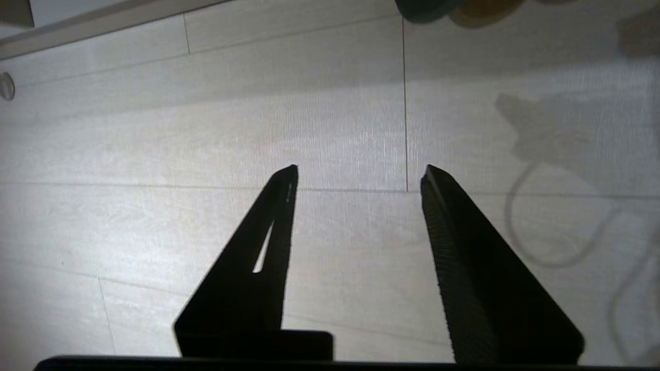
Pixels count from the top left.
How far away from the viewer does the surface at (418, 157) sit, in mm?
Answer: approx. 382 mm
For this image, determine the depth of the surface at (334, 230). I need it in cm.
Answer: approx. 44.3 cm
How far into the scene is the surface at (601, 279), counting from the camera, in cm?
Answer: approx. 33.4 cm
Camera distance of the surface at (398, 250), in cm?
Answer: approx. 41.3 cm
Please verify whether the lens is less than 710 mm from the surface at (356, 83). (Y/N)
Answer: Y
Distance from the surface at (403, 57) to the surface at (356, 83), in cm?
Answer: approx. 6.1 cm
